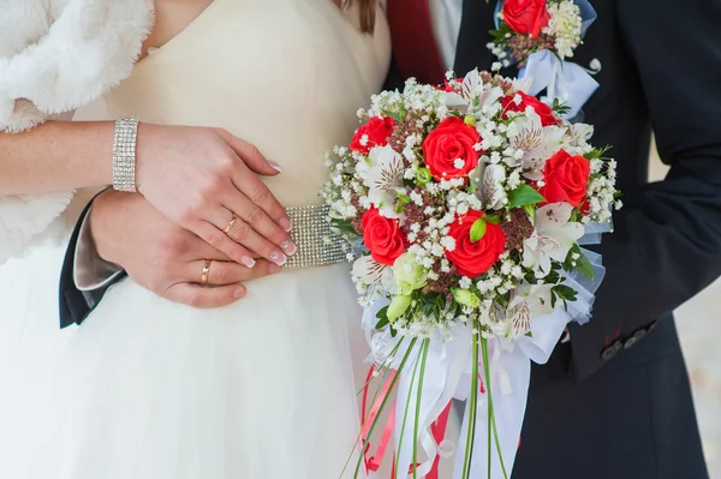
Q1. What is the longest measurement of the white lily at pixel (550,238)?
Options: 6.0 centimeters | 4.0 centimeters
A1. 6.0 centimeters

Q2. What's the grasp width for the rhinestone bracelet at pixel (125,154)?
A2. 1.8 centimeters

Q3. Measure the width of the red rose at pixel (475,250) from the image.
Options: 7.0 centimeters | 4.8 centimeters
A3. 4.8 centimeters

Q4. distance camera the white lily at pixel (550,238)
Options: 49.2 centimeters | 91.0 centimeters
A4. 91.0 centimeters

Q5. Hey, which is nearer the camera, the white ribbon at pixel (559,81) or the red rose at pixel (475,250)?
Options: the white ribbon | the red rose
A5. the red rose

